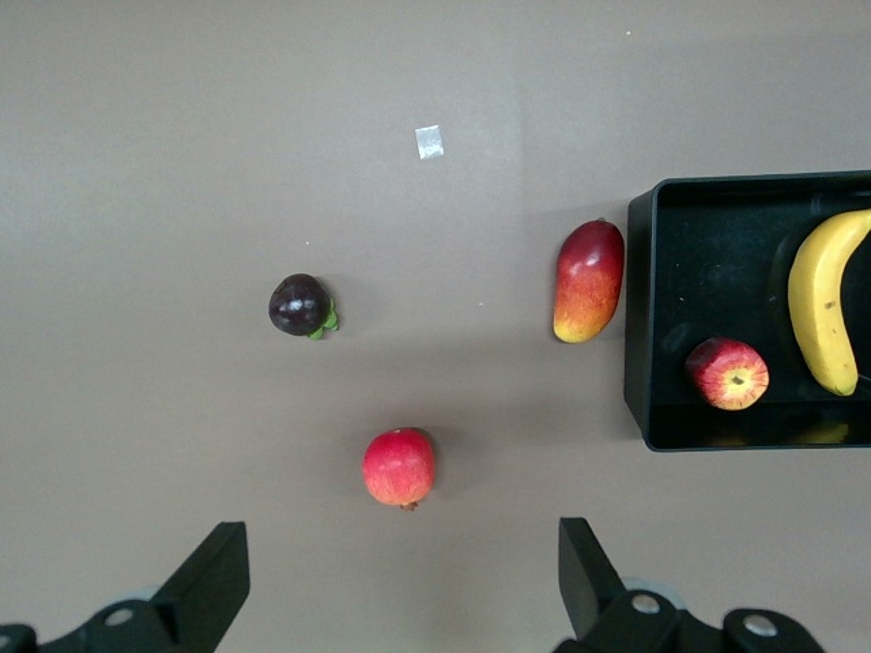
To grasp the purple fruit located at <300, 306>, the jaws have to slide left.
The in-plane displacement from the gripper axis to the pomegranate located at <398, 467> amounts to 32 millimetres left and 104 millimetres down.
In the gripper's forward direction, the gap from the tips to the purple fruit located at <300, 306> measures 355 millimetres.
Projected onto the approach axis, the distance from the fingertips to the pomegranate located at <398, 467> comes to 354 millimetres.
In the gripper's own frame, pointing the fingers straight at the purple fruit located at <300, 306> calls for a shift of 126 millimetres left and 56 millimetres up.
